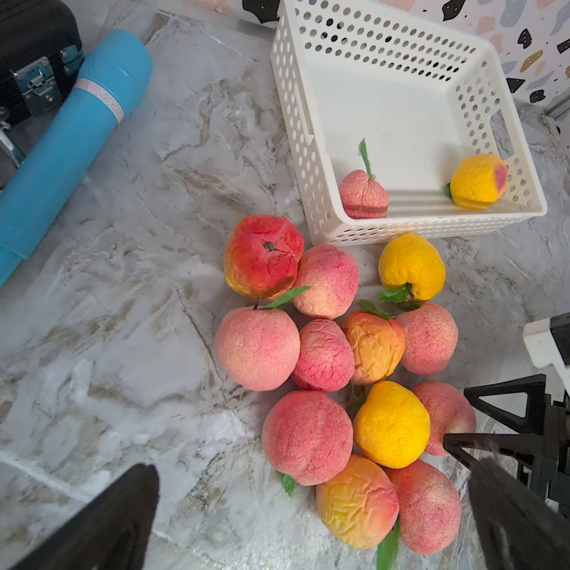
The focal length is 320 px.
[request] Tell me how far into the scene the blue cylinder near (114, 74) sits, measured from the camera. In centimetres, please.
[reply] 26.2
[request] Is the blue cylinder leftward or rightward of the gripper?
[reply] left
[request] Camera distance of the peach near (358, 497)? In centimetres, please.
[reply] 25.6
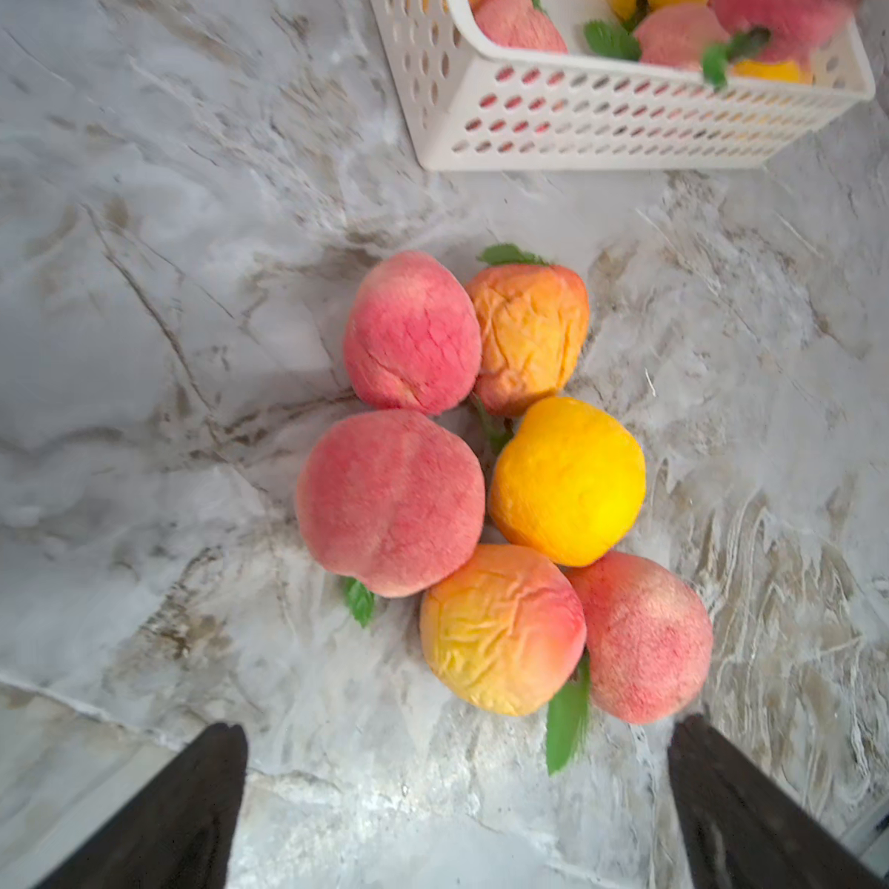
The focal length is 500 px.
[request] Tell me how far into the scene the basket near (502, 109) sits, measured from the camera. In centimetres, please.
[reply] 24.0
[request] Is the round pink-blushed peach near (389, 498) leftward or rightward of the gripper?
[reply] left
[request] Camera distance of the round pink-blushed peach near (389, 498)? In centimetres, please.
[reply] 17.4
